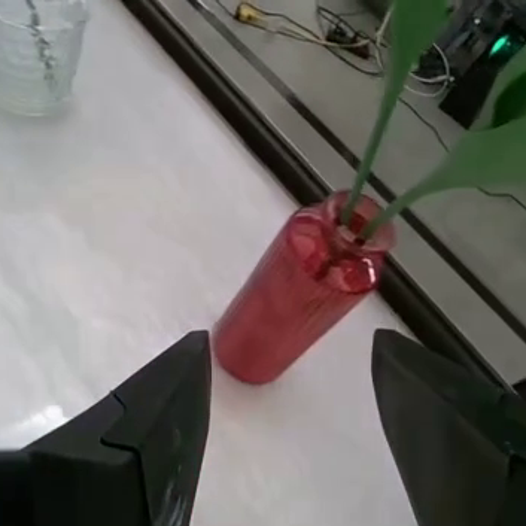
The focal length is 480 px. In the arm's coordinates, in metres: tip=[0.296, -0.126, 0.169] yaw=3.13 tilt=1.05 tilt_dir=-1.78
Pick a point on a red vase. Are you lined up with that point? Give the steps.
Red vase: at (289, 298)
Spot straight below the gripper: (153, 509)
Gap right in the picture ≈ 0.036 m
Gap up in the picture ≈ 0.073 m
Picture right, in the arm's axes = (cos(yaw), sin(yaw)) = (cos(3.13), sin(3.13)) = (-1.000, 0.012)
Picture up, in the arm's axes = (-sin(yaw), cos(yaw)) = (-0.012, -1.000)
Move = gap right · picture right + gap up · picture up = 0.036 · (-1.000, 0.012) + 0.073 · (-0.012, -1.000) = (-0.037, -0.073) m
New position = tip + move = (0.296, -0.126) + (-0.037, -0.073) = (0.259, -0.199) m
Distance to move = √((-0.037)² + (-0.073)²) = 0.082 m
Lined up (within 0.02 m)? 0.082 ≥ 0.02, so no
